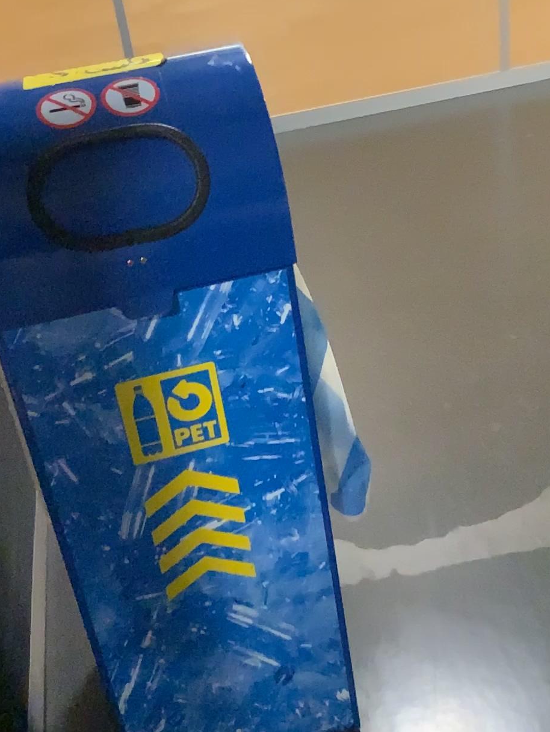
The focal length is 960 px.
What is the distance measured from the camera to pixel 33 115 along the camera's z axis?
1097mm

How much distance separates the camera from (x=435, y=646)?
1718 mm

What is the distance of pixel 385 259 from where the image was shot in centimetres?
297

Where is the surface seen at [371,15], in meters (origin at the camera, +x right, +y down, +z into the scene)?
(0.41, -1.49, 3.98)

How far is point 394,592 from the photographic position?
1836 millimetres

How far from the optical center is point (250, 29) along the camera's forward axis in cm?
391

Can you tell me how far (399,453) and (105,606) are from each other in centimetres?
93

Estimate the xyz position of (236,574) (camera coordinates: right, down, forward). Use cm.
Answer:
(-5, 30, 140)

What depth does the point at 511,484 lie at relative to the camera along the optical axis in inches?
80.5

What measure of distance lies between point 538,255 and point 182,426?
191 cm

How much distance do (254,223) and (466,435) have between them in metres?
1.22

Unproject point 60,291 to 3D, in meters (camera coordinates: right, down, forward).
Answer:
(-0.25, -0.09, 1.12)

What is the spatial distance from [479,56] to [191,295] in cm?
341

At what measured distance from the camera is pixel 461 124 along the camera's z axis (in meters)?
3.93

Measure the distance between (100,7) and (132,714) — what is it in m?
3.00

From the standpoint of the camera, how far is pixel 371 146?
3.85 meters

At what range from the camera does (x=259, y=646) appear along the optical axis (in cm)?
148
